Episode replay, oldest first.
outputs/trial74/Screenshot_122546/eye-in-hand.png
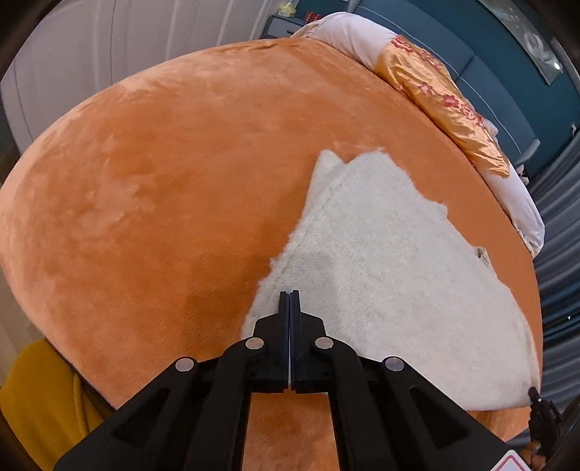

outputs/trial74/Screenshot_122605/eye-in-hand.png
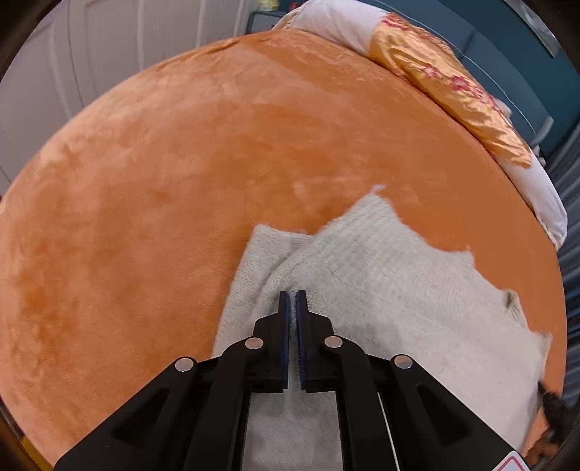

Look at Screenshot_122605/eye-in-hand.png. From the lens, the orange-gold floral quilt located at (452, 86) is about 0.455 m away.
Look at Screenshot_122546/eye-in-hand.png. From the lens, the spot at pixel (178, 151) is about 0.171 m away.
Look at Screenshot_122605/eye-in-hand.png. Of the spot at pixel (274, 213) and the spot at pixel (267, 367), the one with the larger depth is the spot at pixel (274, 213).
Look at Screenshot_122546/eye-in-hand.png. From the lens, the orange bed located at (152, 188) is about 0.147 m away.
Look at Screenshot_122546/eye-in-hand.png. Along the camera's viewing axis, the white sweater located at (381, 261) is 0.196 m out.
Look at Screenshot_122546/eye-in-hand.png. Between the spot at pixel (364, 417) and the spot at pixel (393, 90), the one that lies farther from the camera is the spot at pixel (393, 90).
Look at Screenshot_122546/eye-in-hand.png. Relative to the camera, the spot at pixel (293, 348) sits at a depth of 0.079 m.
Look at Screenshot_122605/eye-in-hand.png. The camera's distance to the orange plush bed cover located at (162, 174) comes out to 0.151 m.
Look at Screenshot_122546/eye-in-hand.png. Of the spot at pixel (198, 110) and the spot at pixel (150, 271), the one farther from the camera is the spot at pixel (198, 110).
